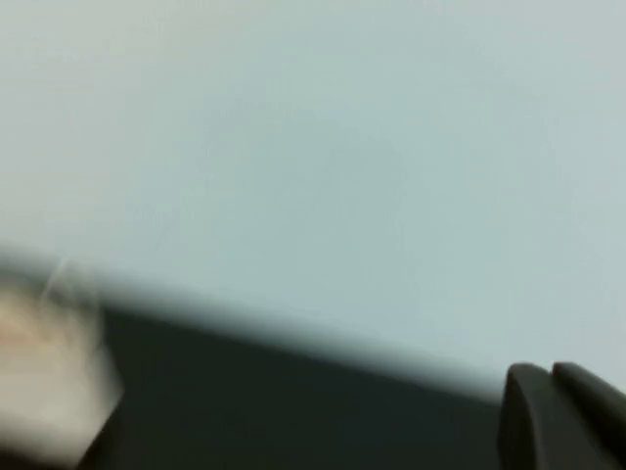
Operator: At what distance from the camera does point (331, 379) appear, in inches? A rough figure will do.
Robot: 22 inches
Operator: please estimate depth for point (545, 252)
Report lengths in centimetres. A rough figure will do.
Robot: 57 centimetres
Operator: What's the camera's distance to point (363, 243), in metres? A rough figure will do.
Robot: 0.58 metres
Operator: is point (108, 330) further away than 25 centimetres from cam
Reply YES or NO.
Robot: YES
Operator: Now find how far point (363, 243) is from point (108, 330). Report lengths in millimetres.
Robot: 250 millimetres
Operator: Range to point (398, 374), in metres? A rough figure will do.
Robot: 0.58 metres
